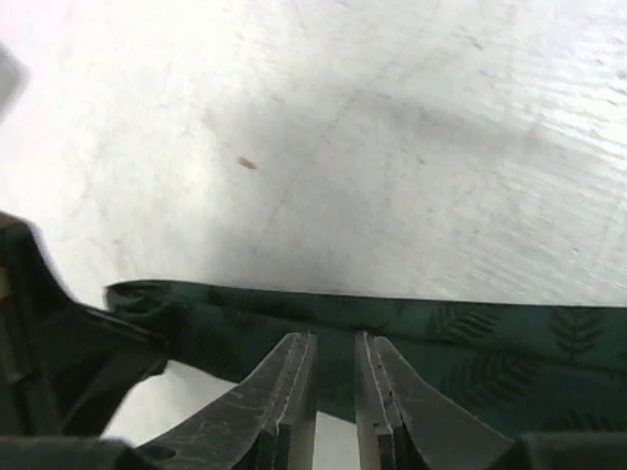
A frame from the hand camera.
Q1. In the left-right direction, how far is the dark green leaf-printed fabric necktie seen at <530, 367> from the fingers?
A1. Right: 59 millimeters.

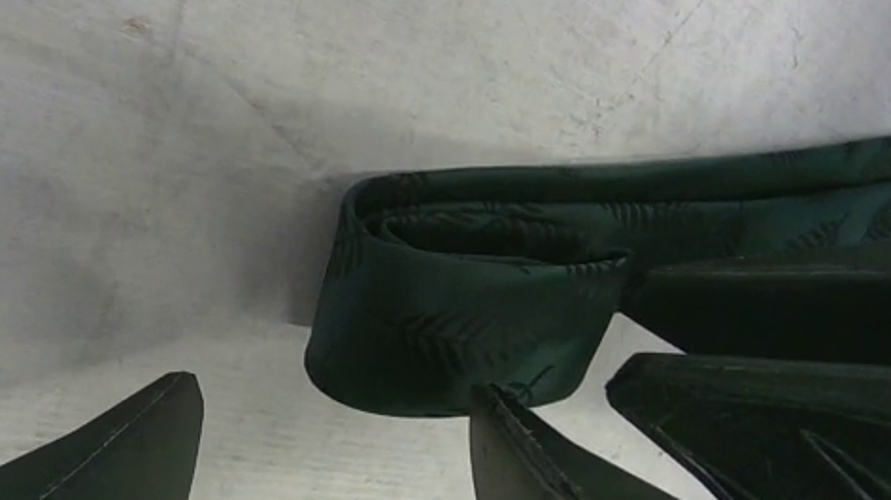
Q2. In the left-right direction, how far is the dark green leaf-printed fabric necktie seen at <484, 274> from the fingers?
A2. Right: 29 millimeters.

